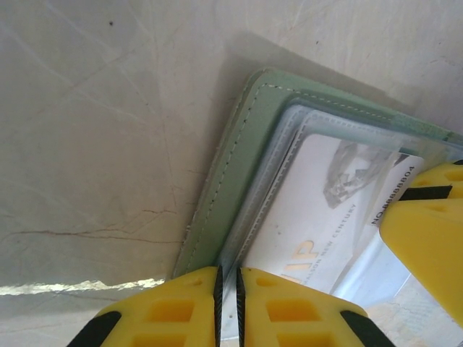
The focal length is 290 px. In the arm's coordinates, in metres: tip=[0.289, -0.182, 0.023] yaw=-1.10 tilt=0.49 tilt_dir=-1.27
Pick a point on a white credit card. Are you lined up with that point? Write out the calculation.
White credit card: at (318, 217)
Spot straight below the gripper: (228, 279)
Error right in the image ~ 0.032 m
Error up in the image ~ 0.016 m
Image right, in the arm's axes = (cos(yaw), sin(yaw)) = (cos(-1.10), sin(-1.10)) = (0.454, -0.891)
Image up, in the arm's axes = (-sin(yaw), cos(yaw)) = (0.891, 0.454)
Move = error right * image right + error up * image up = 0.032 * (0.454, -0.891) + 0.016 * (0.891, 0.454) = (0.029, -0.021) m
Goal = tip + move = (0.289, -0.182) + (0.029, -0.021) = (0.318, -0.203) m
Distance to move = sqrt(0.029**2 + (-0.021)**2) = 0.036 m
Lined up (within 0.02 m)? 0.036 >= 0.02, so no
